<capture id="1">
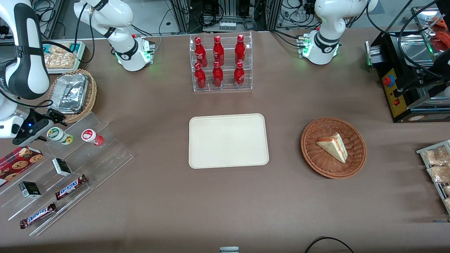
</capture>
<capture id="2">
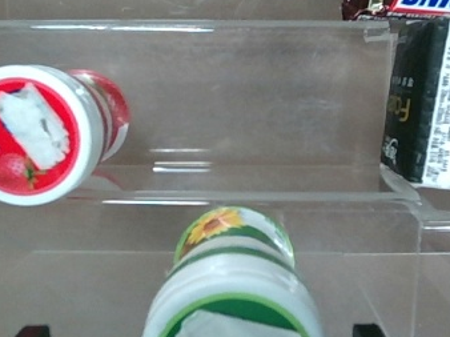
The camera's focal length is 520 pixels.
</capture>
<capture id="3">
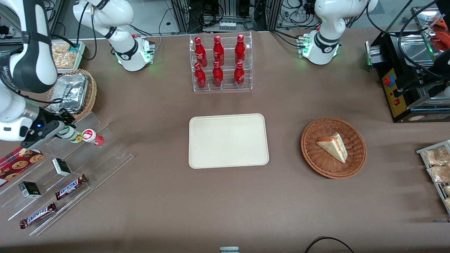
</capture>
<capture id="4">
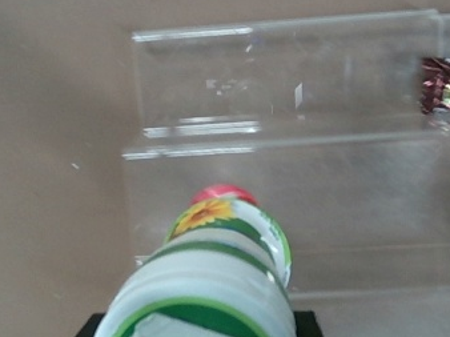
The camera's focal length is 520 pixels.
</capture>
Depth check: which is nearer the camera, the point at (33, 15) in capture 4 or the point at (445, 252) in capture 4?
the point at (445, 252) in capture 4
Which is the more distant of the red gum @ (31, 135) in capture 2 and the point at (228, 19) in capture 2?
the point at (228, 19) in capture 2
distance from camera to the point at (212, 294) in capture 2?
144mm
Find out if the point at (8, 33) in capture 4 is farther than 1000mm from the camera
no
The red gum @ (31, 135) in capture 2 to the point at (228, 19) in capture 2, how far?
197mm
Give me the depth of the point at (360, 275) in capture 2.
230mm
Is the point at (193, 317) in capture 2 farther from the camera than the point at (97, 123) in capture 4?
no
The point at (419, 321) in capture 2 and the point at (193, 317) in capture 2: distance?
135mm
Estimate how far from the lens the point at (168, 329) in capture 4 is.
122mm
